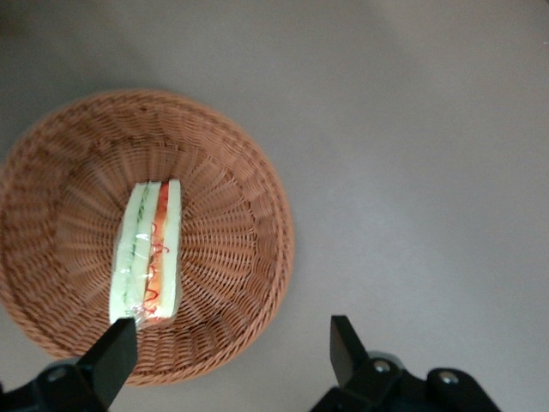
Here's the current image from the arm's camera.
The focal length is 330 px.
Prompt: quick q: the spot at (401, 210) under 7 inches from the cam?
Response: No

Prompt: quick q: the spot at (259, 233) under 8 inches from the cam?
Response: No

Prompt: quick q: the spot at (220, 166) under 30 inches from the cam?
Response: Yes

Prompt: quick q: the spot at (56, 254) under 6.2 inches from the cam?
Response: No

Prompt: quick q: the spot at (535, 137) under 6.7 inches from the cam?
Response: No

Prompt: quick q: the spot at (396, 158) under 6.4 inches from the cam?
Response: No

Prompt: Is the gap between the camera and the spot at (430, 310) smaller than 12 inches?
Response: No

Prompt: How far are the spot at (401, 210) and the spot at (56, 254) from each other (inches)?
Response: 14.8 inches

